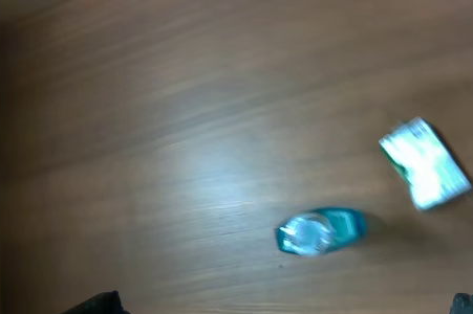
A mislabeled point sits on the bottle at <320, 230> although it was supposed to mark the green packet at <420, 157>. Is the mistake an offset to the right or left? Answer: left
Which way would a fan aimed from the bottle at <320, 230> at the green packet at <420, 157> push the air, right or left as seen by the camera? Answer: right
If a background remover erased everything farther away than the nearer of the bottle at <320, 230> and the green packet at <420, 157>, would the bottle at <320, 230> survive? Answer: yes
